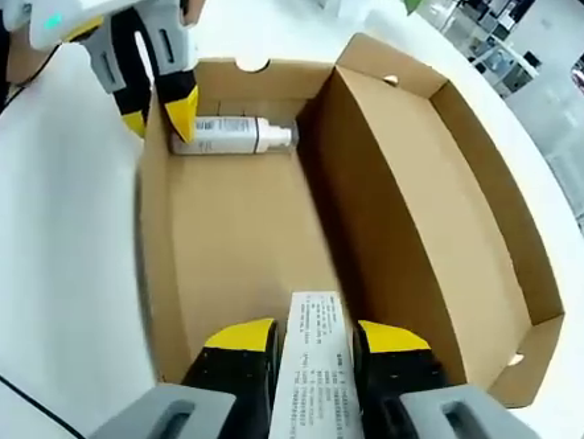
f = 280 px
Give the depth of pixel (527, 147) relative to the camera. I'd say 543 mm.
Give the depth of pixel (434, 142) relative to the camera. I'd say 243 mm.
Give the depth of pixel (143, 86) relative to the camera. I'd say 173 mm.
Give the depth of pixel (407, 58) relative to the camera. I'd say 245 mm.
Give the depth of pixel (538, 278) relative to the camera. I'd say 194 mm.
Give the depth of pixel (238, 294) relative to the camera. I'd say 207 mm.
